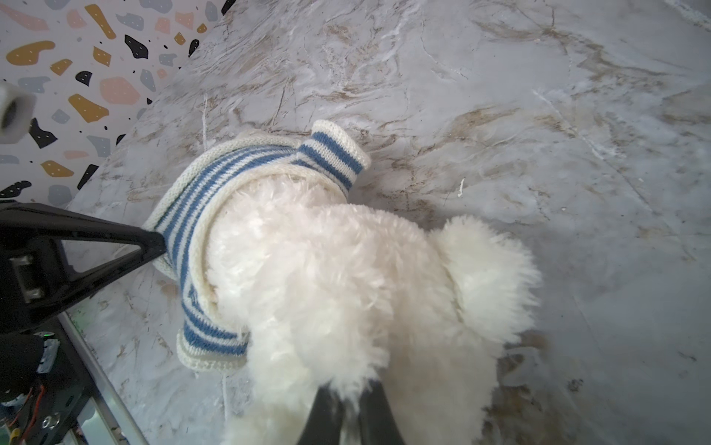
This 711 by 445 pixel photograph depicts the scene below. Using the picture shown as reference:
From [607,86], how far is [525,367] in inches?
9.17

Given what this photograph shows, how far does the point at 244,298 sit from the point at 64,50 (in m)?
0.643

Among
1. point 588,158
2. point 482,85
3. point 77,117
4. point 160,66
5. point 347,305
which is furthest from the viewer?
point 160,66

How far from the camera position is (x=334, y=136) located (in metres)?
0.182

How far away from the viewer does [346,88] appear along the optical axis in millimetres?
330

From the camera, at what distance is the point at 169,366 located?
24.6cm

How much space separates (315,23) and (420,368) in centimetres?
50.2

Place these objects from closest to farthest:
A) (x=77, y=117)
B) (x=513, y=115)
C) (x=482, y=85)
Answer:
1. (x=513, y=115)
2. (x=482, y=85)
3. (x=77, y=117)

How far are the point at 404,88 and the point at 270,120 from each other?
0.187 meters

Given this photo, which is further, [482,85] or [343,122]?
[343,122]

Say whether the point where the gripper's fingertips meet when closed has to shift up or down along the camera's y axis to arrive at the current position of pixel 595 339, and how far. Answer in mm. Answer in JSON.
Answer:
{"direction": "down", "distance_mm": 19}

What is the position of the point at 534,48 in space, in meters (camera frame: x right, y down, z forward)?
(0.191, -0.165, 0.259)

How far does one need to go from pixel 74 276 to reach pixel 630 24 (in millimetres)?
508

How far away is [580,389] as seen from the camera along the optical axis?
0.148 meters

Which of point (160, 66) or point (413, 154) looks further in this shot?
point (160, 66)

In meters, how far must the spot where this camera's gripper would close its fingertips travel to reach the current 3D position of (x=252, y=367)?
0.040

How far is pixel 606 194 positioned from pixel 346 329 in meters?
0.222

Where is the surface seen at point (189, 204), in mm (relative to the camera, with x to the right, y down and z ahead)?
(-106, -9, 166)

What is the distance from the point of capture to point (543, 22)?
27.0 centimetres

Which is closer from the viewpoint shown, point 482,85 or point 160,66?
point 482,85

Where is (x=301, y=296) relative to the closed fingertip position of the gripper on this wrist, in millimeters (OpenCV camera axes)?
(-17, -23, 2)

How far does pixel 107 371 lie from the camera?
268 millimetres

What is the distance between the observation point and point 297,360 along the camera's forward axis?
93 mm

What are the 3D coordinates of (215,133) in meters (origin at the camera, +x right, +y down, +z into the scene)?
(-0.208, -0.125, 0.388)

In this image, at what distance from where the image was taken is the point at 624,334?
0.152 m

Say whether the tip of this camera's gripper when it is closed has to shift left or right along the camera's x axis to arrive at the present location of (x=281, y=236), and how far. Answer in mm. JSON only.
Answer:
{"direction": "left", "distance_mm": 32}

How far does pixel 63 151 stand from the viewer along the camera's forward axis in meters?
0.477
